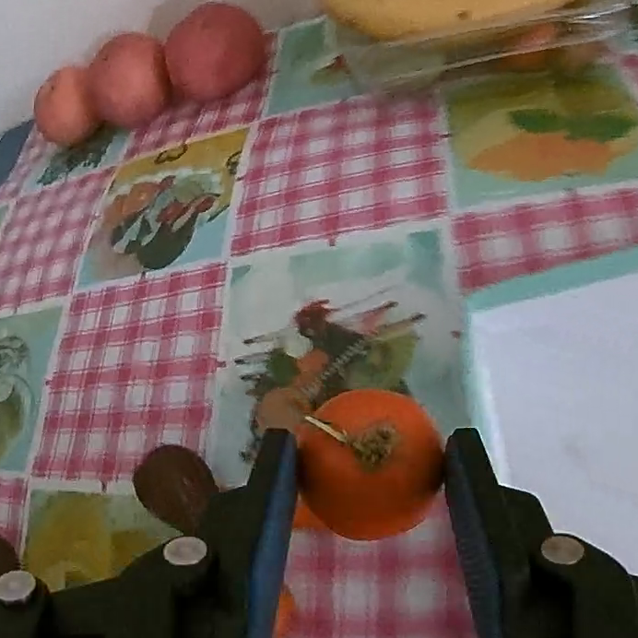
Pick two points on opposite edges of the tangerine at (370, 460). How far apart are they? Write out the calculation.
Physical span ~ 3.3 cm
Opposite edges: (364, 389), (377, 539)
Apparent span = sqrt((377 - 364)**2 + (539 - 389)**2) = 151 px
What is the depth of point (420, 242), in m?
0.28
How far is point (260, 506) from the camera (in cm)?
9.1
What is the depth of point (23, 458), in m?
0.29
